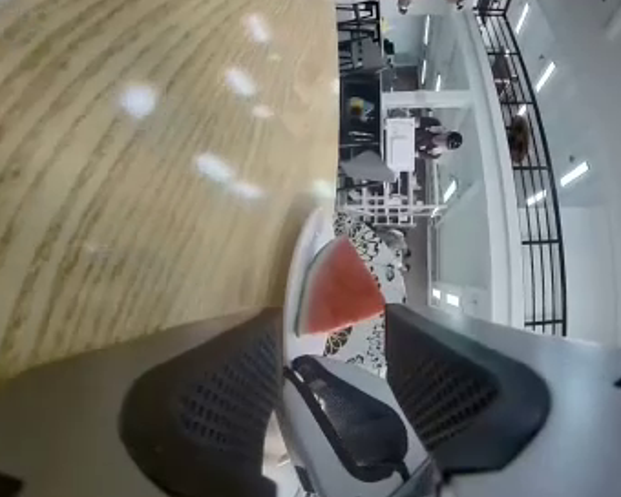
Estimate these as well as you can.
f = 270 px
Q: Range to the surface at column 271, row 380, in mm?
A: about 110 mm
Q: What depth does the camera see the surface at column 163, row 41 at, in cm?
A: about 7 cm
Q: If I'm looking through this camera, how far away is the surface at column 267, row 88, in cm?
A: about 14 cm
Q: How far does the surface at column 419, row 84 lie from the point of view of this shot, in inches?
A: about 183 in
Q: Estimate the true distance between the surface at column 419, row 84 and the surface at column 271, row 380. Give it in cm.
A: about 604 cm
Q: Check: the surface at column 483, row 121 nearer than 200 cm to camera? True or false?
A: false
